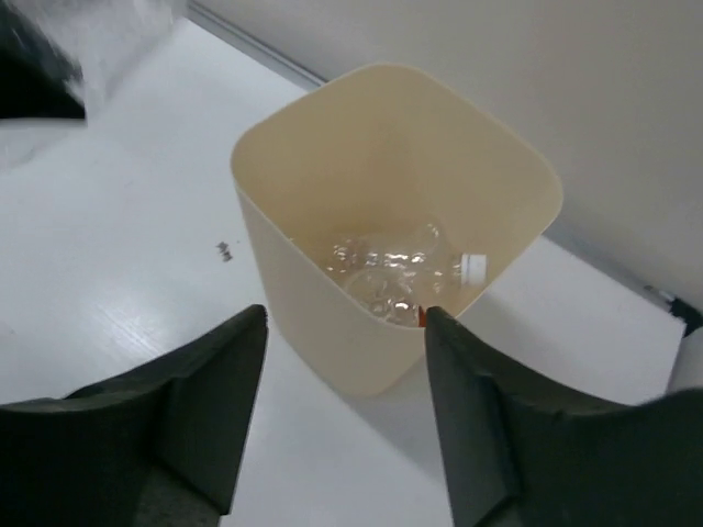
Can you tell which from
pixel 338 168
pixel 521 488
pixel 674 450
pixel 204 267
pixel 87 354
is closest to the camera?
pixel 674 450

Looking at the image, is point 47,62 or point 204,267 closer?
point 47,62

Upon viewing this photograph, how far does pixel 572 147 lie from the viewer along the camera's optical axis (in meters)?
0.56

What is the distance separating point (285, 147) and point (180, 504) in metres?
0.31

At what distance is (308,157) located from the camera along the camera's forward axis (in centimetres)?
38.2

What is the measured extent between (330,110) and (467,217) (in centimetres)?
16.7

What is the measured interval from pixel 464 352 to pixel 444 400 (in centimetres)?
2.1

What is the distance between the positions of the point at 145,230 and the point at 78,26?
45.4cm

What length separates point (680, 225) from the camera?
0.55 meters

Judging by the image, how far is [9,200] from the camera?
55.2 centimetres

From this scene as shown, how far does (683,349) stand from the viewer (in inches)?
23.10

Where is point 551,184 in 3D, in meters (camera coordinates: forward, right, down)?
(0.332, 0.147, -0.058)

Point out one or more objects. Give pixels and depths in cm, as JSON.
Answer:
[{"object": "table", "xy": [132, 275], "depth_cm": 52.4}]

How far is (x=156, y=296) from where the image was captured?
51.4 cm

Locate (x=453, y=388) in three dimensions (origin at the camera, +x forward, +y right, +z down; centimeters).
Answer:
(10.2, 2.2, 3.0)

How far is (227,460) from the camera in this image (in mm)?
106

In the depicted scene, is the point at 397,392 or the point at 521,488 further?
the point at 397,392

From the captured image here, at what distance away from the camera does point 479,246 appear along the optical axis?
16.55 inches
